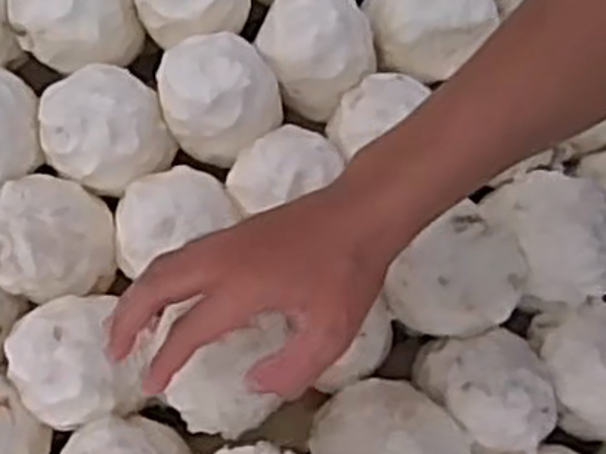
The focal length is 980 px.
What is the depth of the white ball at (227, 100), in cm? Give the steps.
Endpoints: (166, 50), (232, 164)
Actual size ≈ 9.0 cm
Size in the image = √((232 − 166)² + (164 − 50)²) = 132 px
Distance = focal length × actual size / size in the image = 980 × 9.0 / 132 = 66.8 cm
